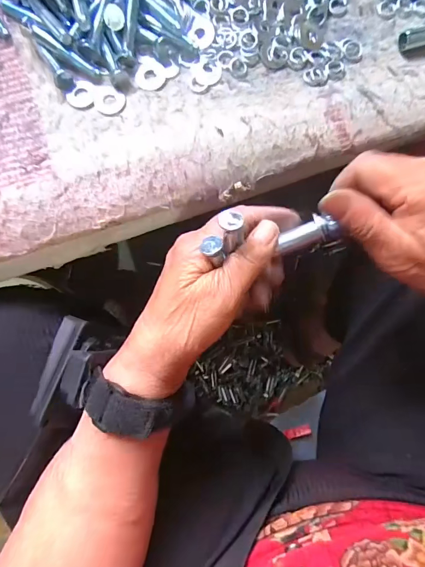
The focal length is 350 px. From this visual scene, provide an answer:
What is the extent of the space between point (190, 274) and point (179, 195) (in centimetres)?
7.5

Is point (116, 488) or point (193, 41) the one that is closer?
point (116, 488)

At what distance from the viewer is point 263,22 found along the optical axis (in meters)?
0.263

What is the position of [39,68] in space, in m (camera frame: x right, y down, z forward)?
(-0.125, -0.156, 0.250)

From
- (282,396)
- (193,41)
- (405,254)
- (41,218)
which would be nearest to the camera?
(405,254)

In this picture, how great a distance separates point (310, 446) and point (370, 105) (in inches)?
13.65

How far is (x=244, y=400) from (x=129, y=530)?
0.483 m

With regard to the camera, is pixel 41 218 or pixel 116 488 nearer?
pixel 116 488

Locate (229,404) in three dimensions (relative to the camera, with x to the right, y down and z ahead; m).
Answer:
(0.033, 0.239, 0.682)

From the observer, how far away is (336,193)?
0.184 m

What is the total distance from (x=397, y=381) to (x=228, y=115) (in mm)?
293

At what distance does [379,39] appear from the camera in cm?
27.1

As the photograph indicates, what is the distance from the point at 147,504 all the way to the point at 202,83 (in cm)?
29.4

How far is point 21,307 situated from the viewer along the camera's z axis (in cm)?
25.1

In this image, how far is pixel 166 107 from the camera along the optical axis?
0.817 ft

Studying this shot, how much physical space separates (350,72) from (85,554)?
36.8cm

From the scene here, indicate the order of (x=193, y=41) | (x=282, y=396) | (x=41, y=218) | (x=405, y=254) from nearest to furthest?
(x=405, y=254), (x=41, y=218), (x=193, y=41), (x=282, y=396)

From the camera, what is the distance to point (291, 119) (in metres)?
0.249

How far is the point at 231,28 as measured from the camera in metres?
0.260

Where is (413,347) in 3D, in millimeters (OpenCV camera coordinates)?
(195, 62, 336)

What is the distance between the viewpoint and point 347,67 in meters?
0.264

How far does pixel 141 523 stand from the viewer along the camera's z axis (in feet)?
0.724

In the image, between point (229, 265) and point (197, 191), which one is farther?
point (197, 191)
